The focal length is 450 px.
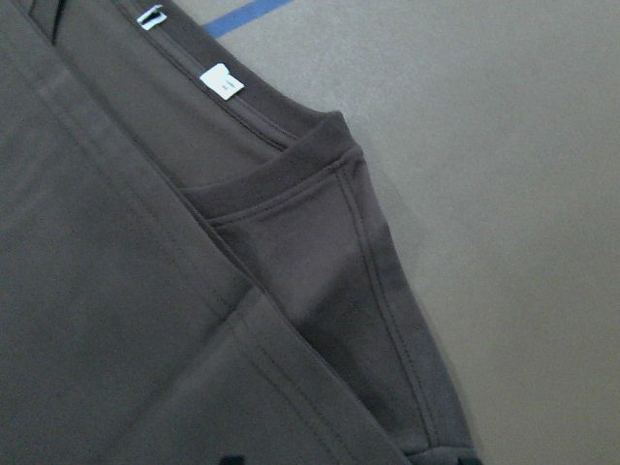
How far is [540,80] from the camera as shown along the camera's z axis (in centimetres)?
20.3

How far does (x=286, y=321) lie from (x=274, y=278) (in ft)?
0.063

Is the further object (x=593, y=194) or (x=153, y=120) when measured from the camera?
(x=153, y=120)

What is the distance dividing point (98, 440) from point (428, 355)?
144 millimetres

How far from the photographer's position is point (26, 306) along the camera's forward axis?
20.6 centimetres

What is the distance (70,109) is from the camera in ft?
0.734

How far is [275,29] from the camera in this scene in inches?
8.76

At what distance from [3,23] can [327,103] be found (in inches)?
7.21

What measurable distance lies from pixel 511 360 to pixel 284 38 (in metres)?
0.180

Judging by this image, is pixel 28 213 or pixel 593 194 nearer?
pixel 593 194

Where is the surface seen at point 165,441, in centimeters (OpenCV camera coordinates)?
(-6.1, 8.8, 18.7)

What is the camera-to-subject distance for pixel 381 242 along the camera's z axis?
0.194 metres

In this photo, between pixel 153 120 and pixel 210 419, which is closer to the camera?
pixel 210 419

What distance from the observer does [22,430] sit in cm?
19.4

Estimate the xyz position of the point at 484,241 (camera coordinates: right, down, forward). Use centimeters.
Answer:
(7.4, 0.5, 19.1)

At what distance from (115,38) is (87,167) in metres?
0.068

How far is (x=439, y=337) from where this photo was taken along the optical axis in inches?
7.29

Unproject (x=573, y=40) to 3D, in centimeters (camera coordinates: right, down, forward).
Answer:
(12.0, -8.8, 20.5)

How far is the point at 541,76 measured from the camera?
0.203 meters

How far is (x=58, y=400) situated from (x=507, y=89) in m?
0.243

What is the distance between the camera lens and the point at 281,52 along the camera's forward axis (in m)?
0.220
